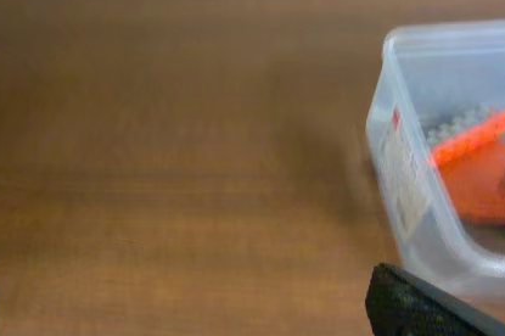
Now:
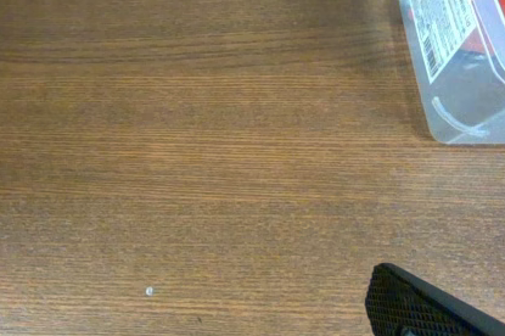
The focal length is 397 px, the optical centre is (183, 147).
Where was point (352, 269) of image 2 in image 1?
out of view
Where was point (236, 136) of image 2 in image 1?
[234, 280]
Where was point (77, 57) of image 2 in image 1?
[91, 198]
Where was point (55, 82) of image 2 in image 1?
[70, 220]
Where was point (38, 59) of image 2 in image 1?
[56, 197]
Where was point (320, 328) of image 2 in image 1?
out of view
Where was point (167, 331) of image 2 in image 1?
out of view
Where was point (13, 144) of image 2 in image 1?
[28, 279]
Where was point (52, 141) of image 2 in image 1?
[64, 278]
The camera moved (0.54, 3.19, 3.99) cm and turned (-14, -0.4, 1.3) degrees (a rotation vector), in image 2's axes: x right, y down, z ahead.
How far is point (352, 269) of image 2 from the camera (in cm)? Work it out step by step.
Same point in image 1: out of view, so can't triangulate
Estimated depth ≈ 23.9 cm
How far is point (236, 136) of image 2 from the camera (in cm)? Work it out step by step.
Same point in image 1: (234, 280)
Lens distortion: small
Without the rotation = (234, 280) rotated by (14, 0.4, -1.3) degrees = (236, 177)
Disparity in y = 177 − 136 = 41 px
Pixels from centre = 177 − 147 = 30 px
Depth = (focal length × move down − pixels from centre × move ahead) ÷ disparity = (397 × 3.19 − 30 × 3.99) ÷ 41 = (1266.43 − 119.7) ÷ 41 = 1146.73 ÷ 41 = 28.0 cm
